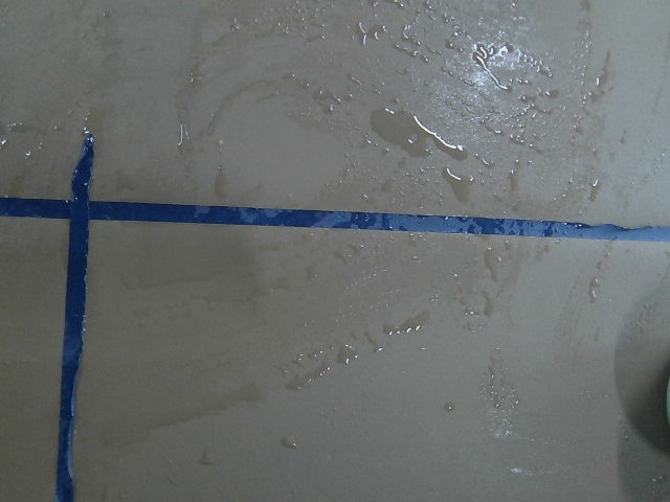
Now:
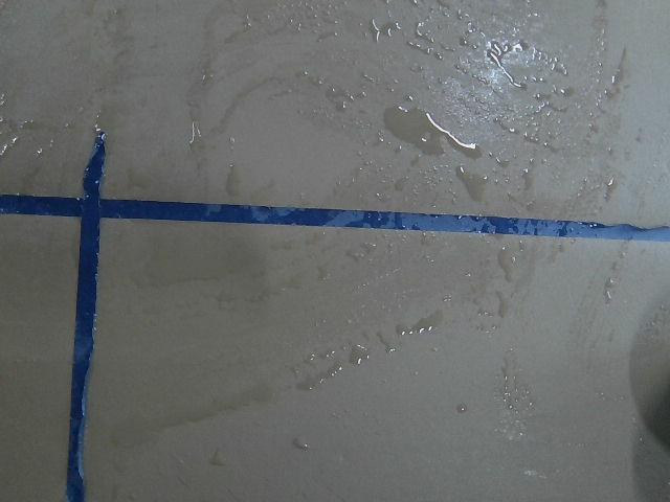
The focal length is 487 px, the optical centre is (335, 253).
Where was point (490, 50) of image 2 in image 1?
[476, 53]
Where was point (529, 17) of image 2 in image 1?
[514, 20]
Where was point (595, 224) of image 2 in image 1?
[579, 224]
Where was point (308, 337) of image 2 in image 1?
[296, 337]
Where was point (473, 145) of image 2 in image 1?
[460, 147]
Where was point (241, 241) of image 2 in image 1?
[229, 242]
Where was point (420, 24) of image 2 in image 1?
[406, 27]
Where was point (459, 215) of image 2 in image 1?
[445, 216]
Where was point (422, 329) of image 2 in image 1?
[409, 329]
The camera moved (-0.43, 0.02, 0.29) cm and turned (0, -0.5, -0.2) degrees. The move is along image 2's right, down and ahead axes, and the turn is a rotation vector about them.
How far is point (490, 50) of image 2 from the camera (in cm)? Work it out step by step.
Match in image 1: (476, 53)
Lens distortion: small
Corrected for the turn = (476, 53) rotated by (0, 0.5, 0.2) degrees = (481, 53)
Disparity in x = 481 − 490 = -9 px, too small to triangulate
Depth ≈ 29.6 cm
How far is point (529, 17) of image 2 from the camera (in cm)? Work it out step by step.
Match in image 1: (514, 20)
Lens distortion: small
Corrected for the turn = (514, 20) rotated by (0, 0.5, 0.2) degrees = (520, 20)
Disparity in x = 520 − 529 = -9 px, too small to triangulate
Depth ≈ 30.1 cm
